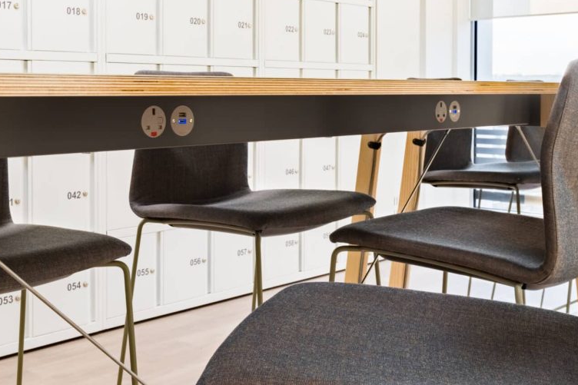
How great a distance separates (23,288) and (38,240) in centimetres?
31

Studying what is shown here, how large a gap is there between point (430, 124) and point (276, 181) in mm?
2056

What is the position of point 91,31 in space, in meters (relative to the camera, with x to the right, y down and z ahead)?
(-0.70, -0.57, 2.72)

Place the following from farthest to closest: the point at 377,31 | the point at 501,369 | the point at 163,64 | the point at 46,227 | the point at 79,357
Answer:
1. the point at 377,31
2. the point at 163,64
3. the point at 79,357
4. the point at 46,227
5. the point at 501,369

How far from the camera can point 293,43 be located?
11.6 feet

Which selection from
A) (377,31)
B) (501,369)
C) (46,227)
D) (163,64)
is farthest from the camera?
(377,31)

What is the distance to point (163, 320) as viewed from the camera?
2.98 metres

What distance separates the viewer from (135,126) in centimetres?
88

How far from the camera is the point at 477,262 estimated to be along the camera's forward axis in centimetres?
118

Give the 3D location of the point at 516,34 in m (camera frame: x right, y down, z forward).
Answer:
(1.46, -1.02, 5.19)

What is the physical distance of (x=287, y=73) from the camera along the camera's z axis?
3543mm

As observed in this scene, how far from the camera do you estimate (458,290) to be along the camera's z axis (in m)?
3.53

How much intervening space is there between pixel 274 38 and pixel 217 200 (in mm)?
1647

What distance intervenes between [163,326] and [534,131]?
1646 mm

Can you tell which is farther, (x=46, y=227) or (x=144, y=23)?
(x=144, y=23)

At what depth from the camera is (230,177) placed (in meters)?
2.02

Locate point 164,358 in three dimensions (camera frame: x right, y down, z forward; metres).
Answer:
(-0.40, 0.53, 2.52)

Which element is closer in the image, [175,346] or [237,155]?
[237,155]

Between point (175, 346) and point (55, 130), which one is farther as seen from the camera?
point (175, 346)

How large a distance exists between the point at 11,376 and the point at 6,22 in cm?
112

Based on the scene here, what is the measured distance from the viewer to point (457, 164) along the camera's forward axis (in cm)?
280

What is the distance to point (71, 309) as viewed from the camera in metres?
2.70

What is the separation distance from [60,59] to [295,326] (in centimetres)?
207
